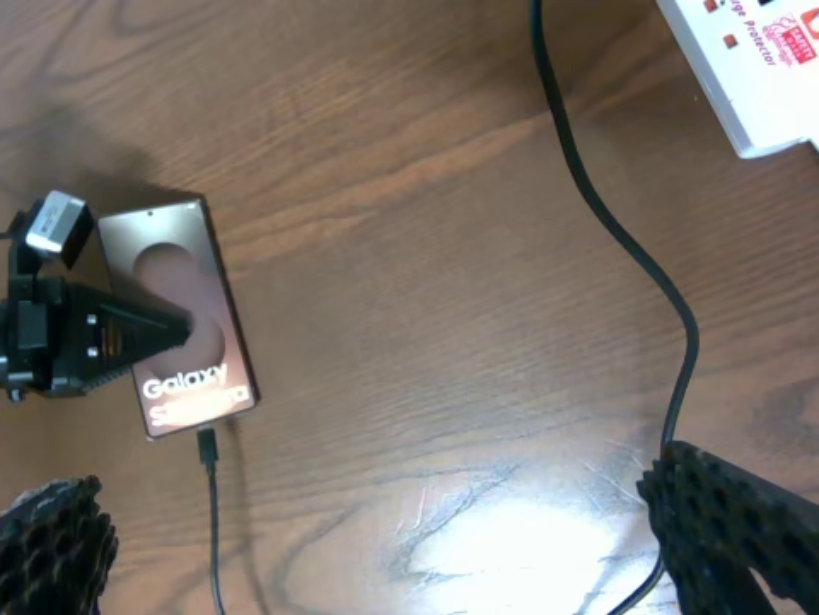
Looking at the image, how far left or right of the fingertips is the phone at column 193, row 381, in centimeters? Format: JSON Count right as positive.
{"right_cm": -11.8}
How far should the end effector advance along its axis to be level with the white adapter block, in centimeters? Format: JSON
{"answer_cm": 23.1}
Relative to my fingertips, how far to the side is the white adapter block, in centimeters? Format: JSON Count right as positive.
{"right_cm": 21.2}
From the wrist camera's point of view, how high or low is the white adapter block relative to the gripper's aim, in centimeters? Format: JSON Count up as positive.
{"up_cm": 7.2}
Teleop check — nudging the hand 20 centimetres forward, would it still be short of the phone? Format: JSON
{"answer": true}
